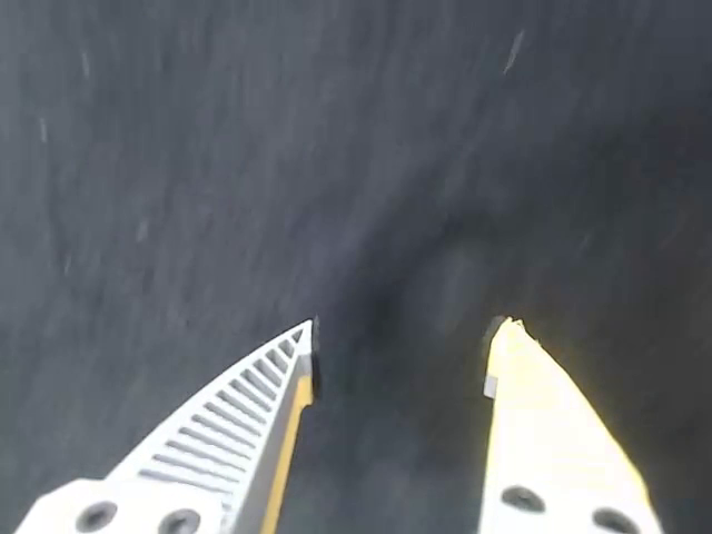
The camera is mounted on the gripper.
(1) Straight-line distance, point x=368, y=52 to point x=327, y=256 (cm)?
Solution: 6.1 centimeters
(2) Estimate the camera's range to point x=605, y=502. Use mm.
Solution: 73 millimeters
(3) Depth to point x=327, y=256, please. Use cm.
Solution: 15.2 centimeters
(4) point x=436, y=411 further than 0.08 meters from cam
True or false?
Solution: true
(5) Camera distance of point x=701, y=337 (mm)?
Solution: 144 millimeters
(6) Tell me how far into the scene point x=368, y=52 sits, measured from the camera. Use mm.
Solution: 148 millimeters
